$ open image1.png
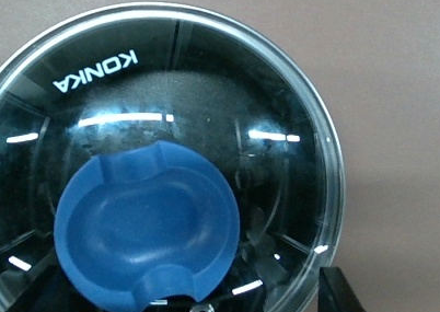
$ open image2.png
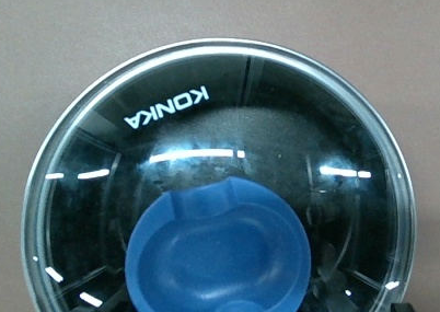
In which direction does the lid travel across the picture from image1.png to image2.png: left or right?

Right

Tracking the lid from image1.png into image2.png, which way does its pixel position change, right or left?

Right

